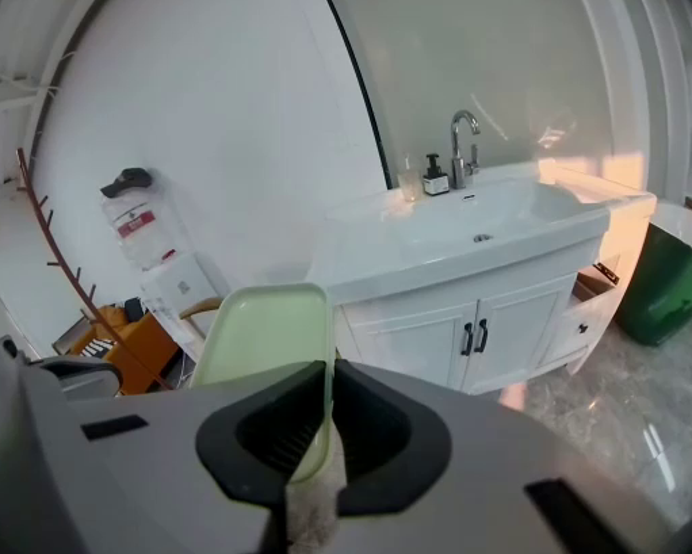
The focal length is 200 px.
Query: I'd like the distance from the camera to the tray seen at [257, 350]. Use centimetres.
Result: 13.2
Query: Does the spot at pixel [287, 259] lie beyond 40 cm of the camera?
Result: yep
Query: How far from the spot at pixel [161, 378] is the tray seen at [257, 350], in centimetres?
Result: 177.5
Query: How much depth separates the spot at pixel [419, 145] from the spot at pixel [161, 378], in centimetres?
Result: 36.0
